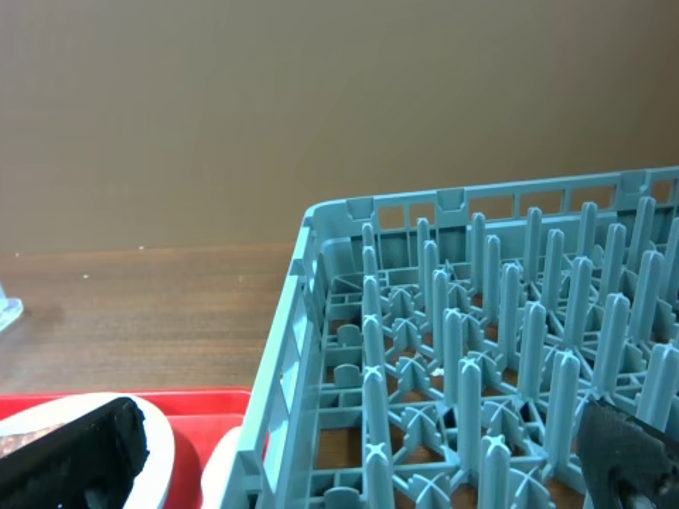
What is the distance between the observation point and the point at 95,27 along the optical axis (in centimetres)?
57.3

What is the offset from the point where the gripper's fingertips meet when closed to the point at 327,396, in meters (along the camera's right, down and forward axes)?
(-0.013, 0.073, 0.253)

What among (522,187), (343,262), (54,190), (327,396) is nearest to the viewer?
(327,396)

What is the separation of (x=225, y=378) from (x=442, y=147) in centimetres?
37.0

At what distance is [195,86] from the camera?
584mm

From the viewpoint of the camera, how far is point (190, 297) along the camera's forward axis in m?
0.548

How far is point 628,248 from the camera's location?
0.450m

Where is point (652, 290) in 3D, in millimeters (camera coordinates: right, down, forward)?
(238, 27, 335)

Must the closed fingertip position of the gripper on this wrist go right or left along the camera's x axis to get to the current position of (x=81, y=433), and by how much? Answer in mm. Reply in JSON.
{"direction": "left", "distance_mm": 46}

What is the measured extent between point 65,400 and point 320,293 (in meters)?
0.220

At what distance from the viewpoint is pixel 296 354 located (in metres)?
0.308

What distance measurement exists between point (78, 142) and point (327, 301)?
43.8 centimetres

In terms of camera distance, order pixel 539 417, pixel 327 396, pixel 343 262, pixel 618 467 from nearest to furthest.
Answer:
pixel 618 467 < pixel 539 417 < pixel 327 396 < pixel 343 262

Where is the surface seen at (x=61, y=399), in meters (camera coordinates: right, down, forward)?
(-0.215, 0.112, 0.363)

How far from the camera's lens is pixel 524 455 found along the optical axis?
28.5 cm

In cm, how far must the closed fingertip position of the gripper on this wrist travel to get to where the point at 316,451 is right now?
23.6

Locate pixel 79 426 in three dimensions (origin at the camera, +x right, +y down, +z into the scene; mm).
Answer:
(-43, 29, 78)

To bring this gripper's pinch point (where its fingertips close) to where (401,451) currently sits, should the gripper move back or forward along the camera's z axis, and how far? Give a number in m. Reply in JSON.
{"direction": "forward", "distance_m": 0.198}

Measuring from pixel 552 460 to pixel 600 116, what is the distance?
42.6 centimetres

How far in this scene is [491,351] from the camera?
37.6 cm

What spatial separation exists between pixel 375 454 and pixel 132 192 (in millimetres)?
585

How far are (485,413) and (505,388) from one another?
0.041m

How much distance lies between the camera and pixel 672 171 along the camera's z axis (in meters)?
0.452

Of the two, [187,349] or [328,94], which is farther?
[328,94]

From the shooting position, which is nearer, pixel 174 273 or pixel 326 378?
pixel 326 378

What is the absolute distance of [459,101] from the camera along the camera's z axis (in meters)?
0.543

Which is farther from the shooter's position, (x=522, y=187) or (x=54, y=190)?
(x=54, y=190)
